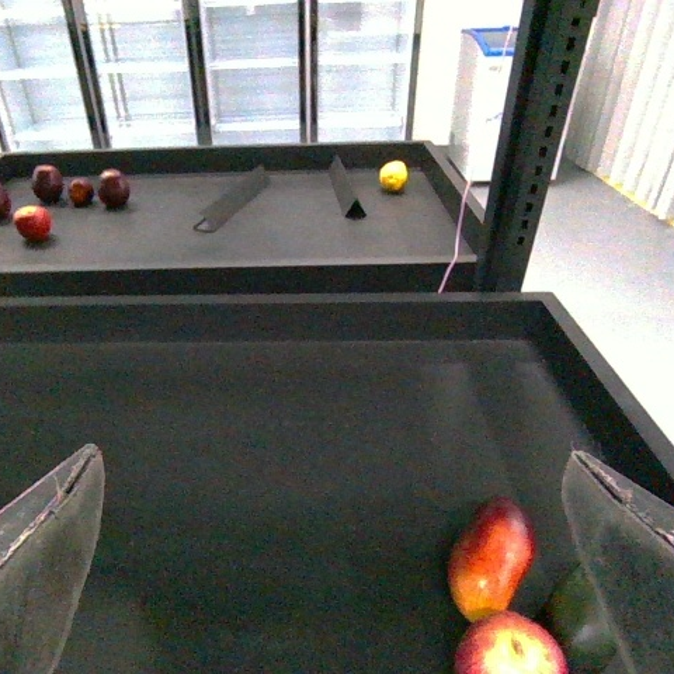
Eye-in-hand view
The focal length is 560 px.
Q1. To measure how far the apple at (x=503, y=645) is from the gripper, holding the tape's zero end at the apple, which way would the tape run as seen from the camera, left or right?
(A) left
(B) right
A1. (A) left

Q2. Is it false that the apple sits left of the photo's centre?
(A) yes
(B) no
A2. (A) yes

